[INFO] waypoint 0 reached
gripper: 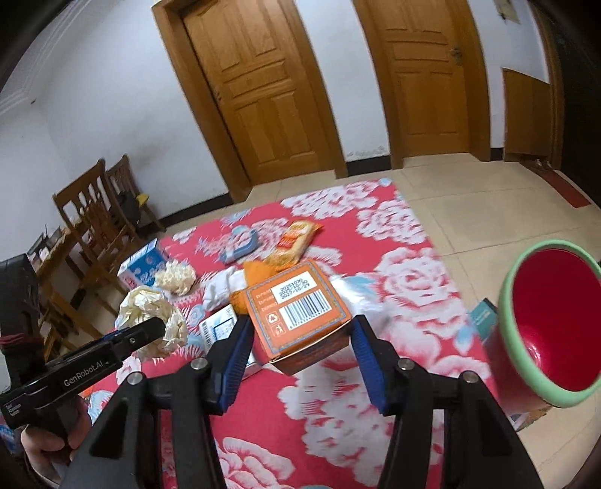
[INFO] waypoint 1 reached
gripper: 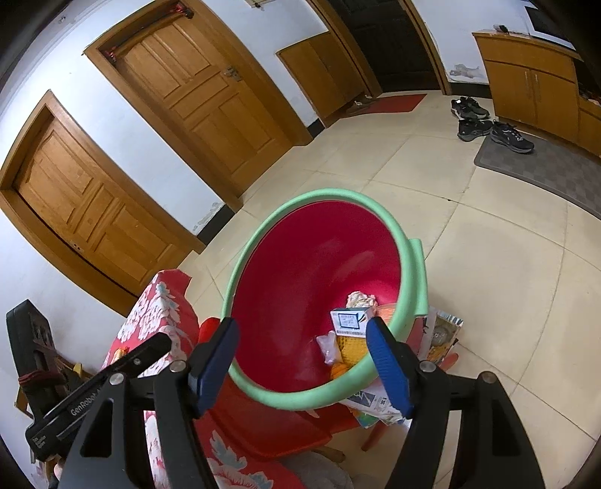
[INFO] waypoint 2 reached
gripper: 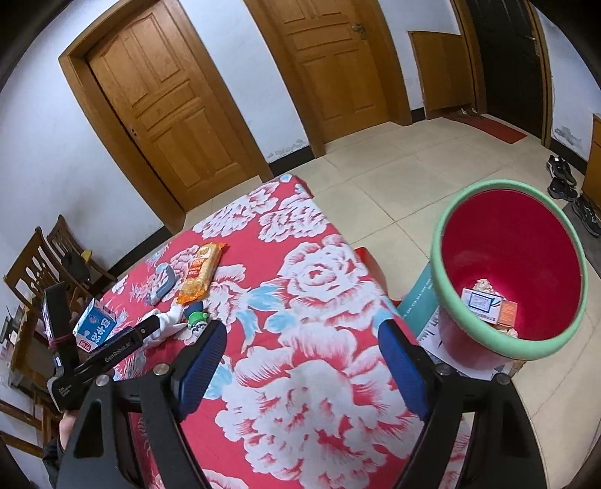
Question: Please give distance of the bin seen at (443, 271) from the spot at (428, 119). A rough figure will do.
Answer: 218 cm

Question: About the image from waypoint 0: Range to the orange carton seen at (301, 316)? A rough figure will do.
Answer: 11 cm

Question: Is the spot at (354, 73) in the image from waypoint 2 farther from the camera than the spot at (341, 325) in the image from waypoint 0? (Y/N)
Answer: Y

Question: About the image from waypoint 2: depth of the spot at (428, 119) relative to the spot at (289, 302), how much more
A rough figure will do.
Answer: 138 cm

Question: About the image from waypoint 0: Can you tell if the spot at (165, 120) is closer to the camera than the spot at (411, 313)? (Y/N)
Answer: N

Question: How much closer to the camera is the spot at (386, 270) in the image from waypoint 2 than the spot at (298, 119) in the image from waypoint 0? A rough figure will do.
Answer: 73 cm

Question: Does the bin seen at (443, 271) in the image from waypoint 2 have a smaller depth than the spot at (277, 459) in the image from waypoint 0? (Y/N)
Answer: N

